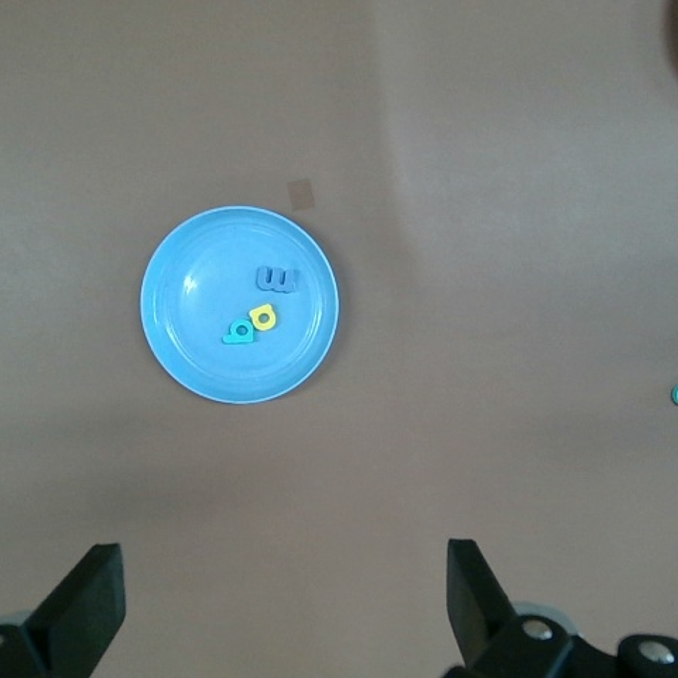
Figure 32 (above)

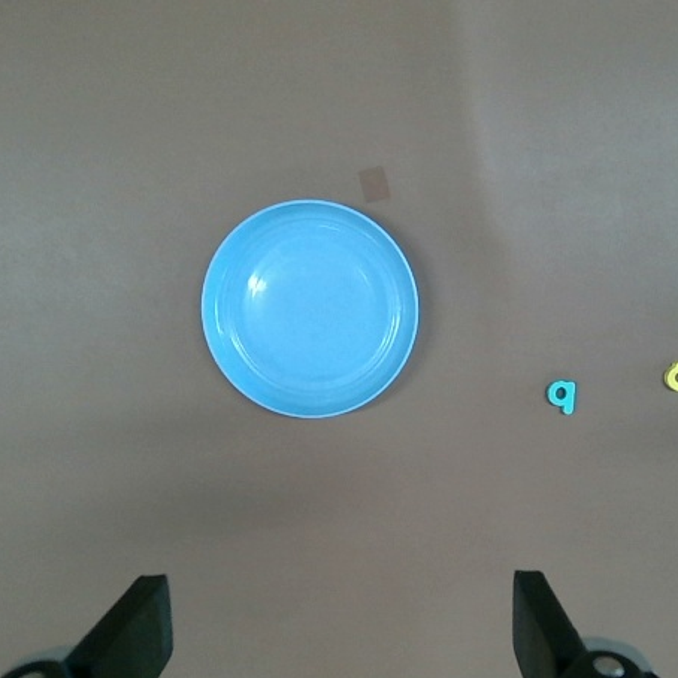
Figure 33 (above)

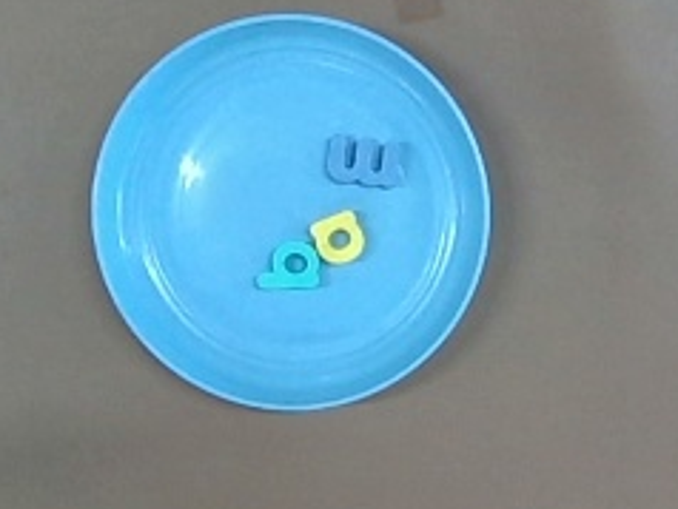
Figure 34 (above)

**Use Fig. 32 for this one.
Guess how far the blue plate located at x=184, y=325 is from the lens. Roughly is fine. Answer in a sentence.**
That's 567 mm.

